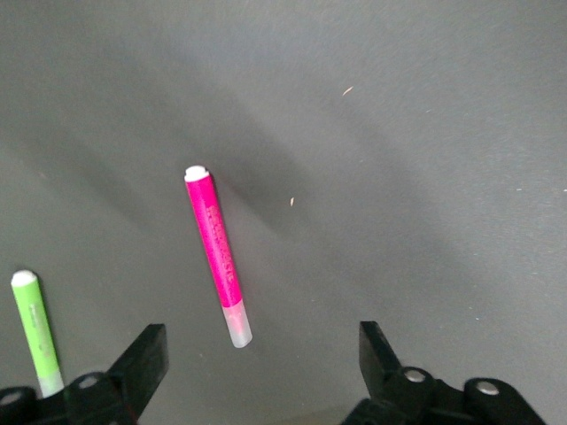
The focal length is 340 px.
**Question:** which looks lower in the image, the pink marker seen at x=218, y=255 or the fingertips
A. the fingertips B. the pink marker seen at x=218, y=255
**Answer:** A. the fingertips

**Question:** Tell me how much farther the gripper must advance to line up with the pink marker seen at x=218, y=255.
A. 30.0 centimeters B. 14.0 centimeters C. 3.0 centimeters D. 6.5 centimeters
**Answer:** D. 6.5 centimeters

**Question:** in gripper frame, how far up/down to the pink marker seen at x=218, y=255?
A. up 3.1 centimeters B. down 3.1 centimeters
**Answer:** A. up 3.1 centimeters

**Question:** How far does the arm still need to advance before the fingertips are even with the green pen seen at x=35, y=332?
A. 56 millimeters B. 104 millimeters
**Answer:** B. 104 millimeters

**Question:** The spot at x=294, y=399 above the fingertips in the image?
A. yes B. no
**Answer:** B. no

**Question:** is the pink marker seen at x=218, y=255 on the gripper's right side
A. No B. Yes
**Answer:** A. No

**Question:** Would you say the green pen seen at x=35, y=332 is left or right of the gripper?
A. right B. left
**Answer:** B. left

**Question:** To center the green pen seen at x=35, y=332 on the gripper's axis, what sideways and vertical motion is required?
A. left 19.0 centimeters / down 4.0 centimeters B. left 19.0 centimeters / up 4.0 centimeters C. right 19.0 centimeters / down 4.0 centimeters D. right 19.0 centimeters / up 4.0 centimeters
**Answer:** A. left 19.0 centimeters / down 4.0 centimeters

